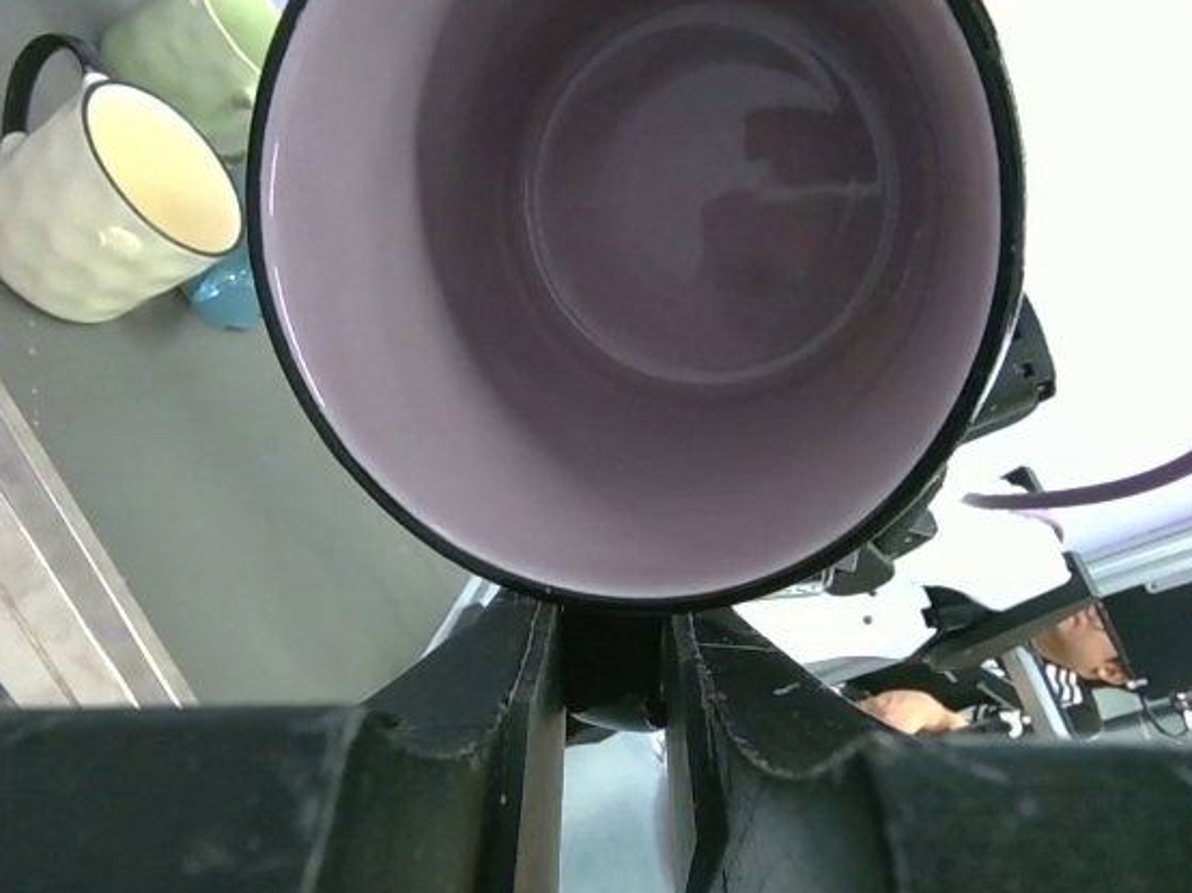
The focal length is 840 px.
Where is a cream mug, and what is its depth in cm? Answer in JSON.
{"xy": [100, 207], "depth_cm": 35.9}
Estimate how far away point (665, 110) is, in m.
0.13
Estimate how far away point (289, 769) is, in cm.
3.3
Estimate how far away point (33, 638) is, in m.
0.34
